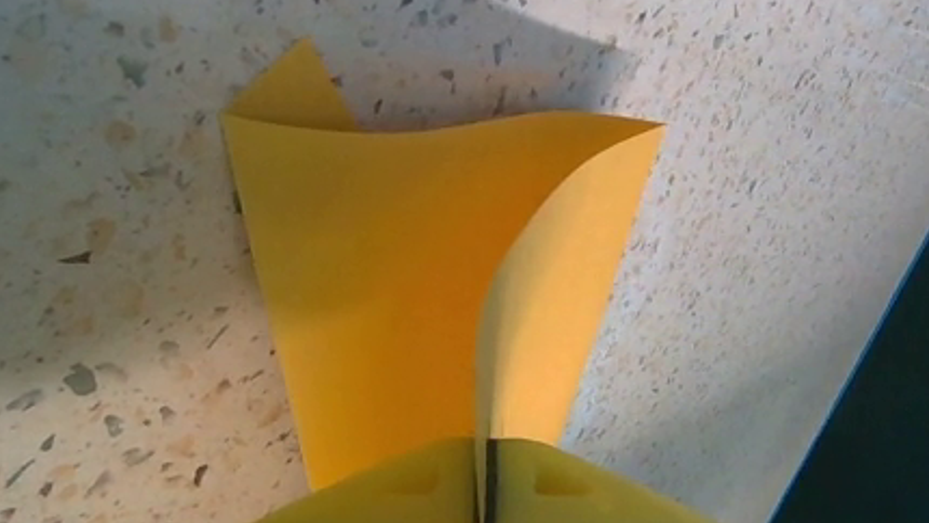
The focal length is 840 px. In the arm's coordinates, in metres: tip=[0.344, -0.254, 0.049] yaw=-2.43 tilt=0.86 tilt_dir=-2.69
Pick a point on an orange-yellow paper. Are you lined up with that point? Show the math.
Orange-yellow paper: pixel (435, 264)
Going straight down, the gripper lands at: (296, 331)
Error right in the picture ~ 0.019 m
Error up in the picture ~ 0.004 m
Picture right, in the arm's axes = (cos(yaw), sin(yaw)) = (cos(-2.43), sin(-2.43)) = (-0.757, -0.653)
Picture up, in the arm's axes = (-sin(yaw), cos(yaw)) = (0.653, -0.757)
Move = error right * picture right + error up * picture up = 0.019 * (-0.757, -0.653) + 0.004 * (0.653, -0.757) = (-0.012, -0.015) m
Target = tip + move = (0.344, -0.254) + (-0.012, -0.015) = (0.332, -0.269) m
Distance to move = sqrt((-0.012)**2 + (-0.015)**2) = 0.019 m
Lined up (within 0.02 m)? 0.019 < 0.02, so yes
